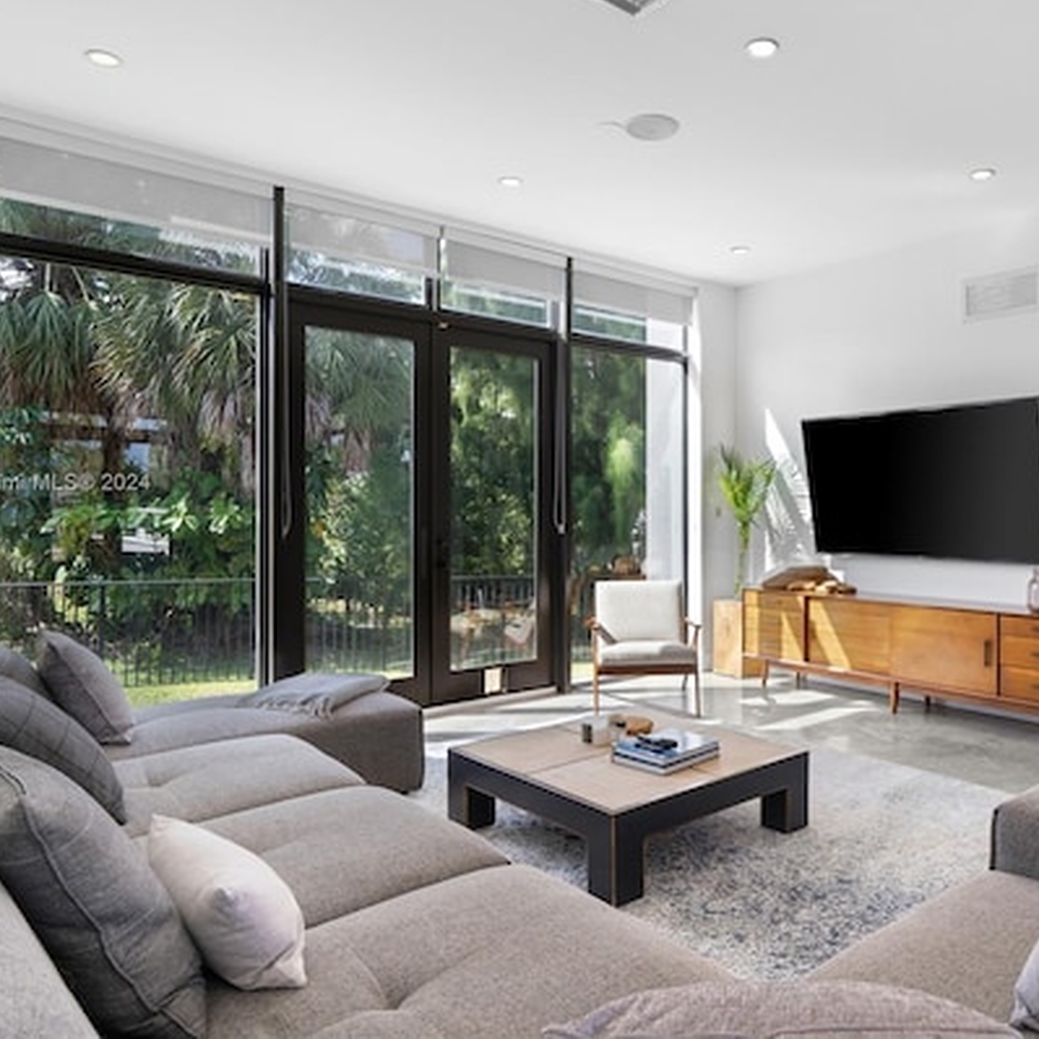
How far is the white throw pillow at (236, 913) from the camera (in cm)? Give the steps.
Opposite edges: (182, 820), (276, 990)
Real span ≈ 32.2 cm
Apparent span = sqrt((276 - 182)^2 + (990 - 820)^2) = 194 px
Focal length ≈ 910 px
Distance = focal length * real span / apparent span = 910 * 32.2 / 194 = 151.0 cm
